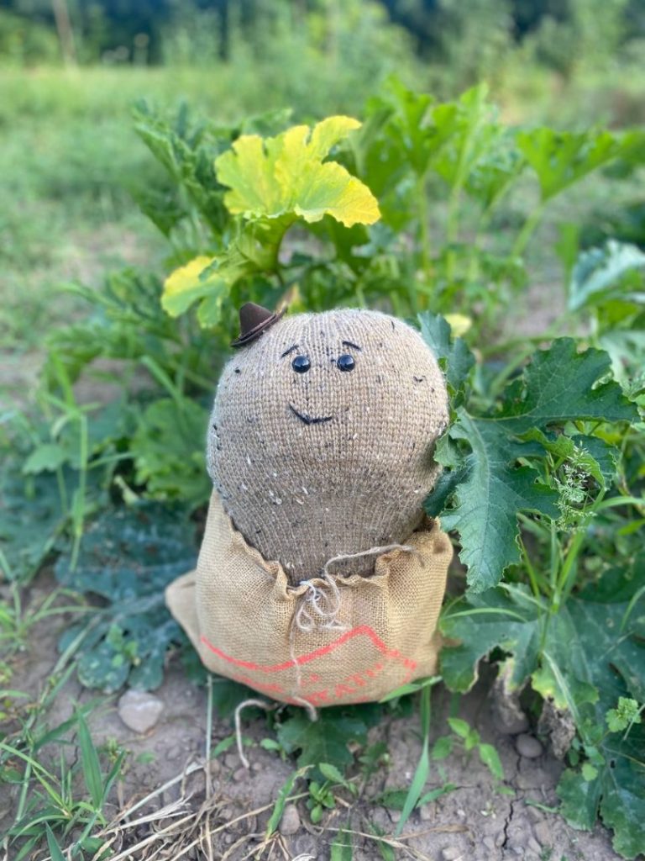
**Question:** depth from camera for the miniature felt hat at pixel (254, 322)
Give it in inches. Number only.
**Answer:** 33.5

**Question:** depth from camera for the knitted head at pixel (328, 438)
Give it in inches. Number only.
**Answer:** 31.5

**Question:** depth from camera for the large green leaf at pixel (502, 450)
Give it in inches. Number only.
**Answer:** 34.1

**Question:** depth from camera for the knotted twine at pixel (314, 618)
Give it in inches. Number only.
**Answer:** 34.1

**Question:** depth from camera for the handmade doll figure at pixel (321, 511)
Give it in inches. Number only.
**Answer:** 33.1

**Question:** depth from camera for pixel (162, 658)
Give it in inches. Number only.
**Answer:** 39.5

